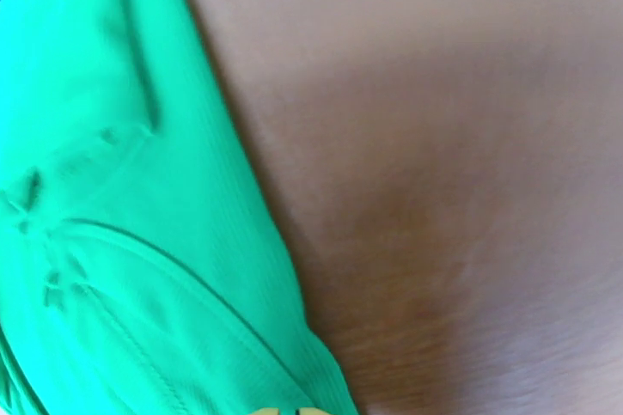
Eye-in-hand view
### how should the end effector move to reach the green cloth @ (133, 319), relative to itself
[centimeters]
left 5.7cm / up 0.9cm / forward 2.7cm

